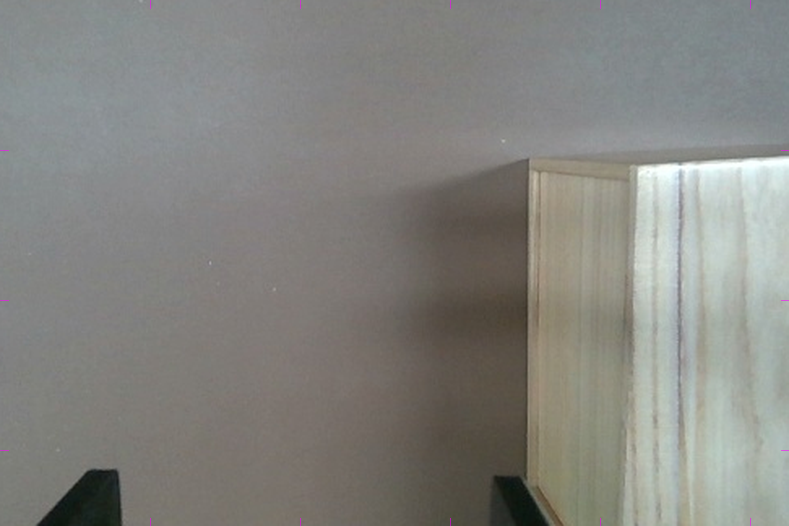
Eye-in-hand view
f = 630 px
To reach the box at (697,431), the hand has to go right.
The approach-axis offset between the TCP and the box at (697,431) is 10.1in.
